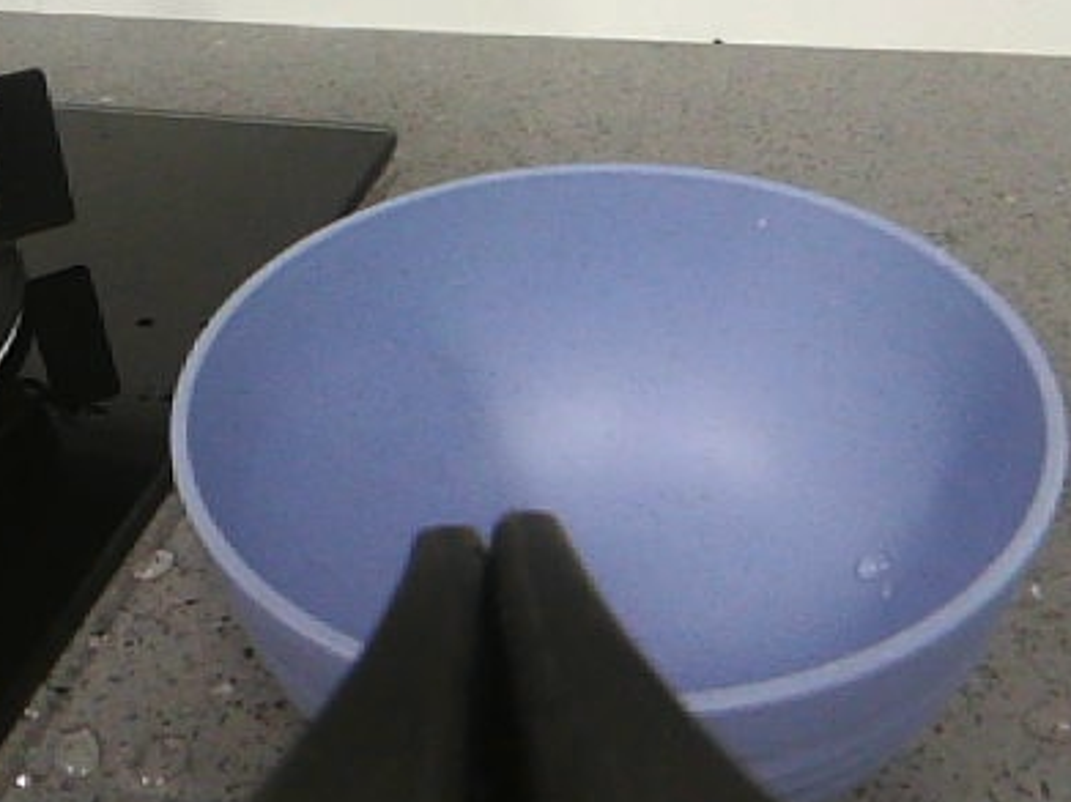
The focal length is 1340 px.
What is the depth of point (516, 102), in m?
0.498
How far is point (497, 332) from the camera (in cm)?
29.1
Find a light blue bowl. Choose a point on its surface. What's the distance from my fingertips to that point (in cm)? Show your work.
Where the fingertips would meet: at (503, 620), depth ~ 11.7 cm
Light blue bowl: at (792, 433), depth ~ 28.4 cm
Ahead = object depth - fingertip depth = 28.4 - 11.7 = 16.7 cm
Right of the fingertips ~ 6.2 cm
Down from the fingertips ~ 0.6 cm
Distance = sqrt(ahead**2 + right**2 + down**2) = sqrt(16.7**2 + 6.2**2 + 0.6**2) = 17.8 cm
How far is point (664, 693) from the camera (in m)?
0.085
